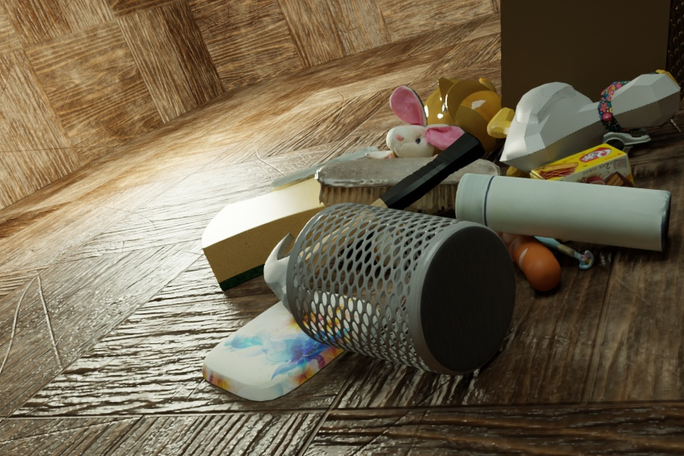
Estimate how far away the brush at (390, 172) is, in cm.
103.1
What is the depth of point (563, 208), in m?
0.756
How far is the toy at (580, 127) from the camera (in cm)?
95.3
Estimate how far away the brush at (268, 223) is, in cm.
114.5
